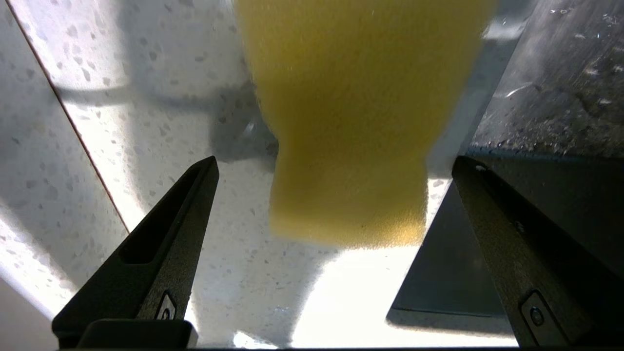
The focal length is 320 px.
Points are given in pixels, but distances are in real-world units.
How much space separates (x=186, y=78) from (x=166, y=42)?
14mm

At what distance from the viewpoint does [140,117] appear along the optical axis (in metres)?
0.129

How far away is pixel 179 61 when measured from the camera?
4.52 inches

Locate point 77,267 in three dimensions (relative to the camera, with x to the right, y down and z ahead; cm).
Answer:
(-10.2, 3.8, 13.5)

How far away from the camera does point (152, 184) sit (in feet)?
0.495

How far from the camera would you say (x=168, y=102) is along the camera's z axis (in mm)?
125

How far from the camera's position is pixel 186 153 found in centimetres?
14.0

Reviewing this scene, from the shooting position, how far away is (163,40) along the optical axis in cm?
11.0

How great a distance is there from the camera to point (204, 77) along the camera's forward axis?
11.9cm

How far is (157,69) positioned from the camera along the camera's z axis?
0.117 meters

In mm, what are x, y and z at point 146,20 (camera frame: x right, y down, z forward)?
(-56, -54, 106)

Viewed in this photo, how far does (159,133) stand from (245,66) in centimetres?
5.0

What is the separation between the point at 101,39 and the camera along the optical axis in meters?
0.110

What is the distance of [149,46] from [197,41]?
0.057ft

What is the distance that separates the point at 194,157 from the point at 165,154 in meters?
0.013

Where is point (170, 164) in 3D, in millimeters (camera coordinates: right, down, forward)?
(-65, -7, 144)
